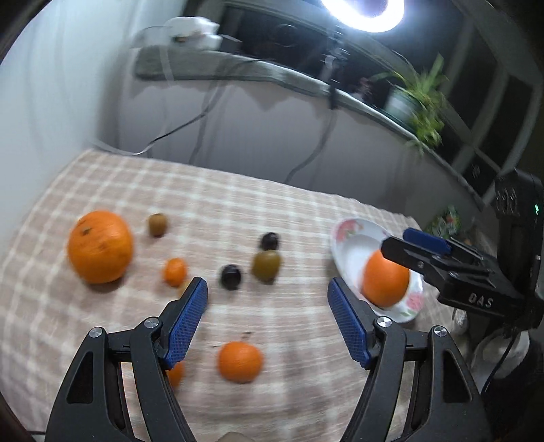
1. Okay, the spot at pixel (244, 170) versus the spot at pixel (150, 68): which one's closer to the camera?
The spot at pixel (150, 68)
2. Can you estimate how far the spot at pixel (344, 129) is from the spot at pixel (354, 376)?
49.8 cm
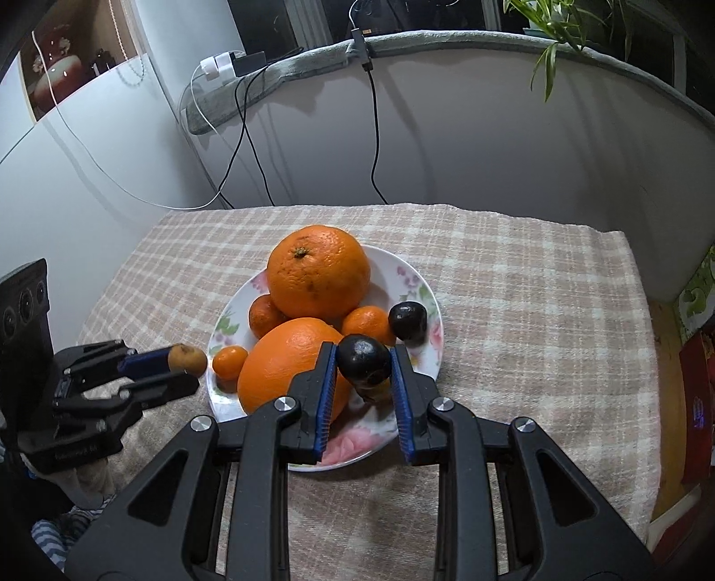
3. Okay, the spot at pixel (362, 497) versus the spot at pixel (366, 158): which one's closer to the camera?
The spot at pixel (362, 497)
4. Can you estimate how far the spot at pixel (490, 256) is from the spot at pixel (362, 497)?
21.8 cm
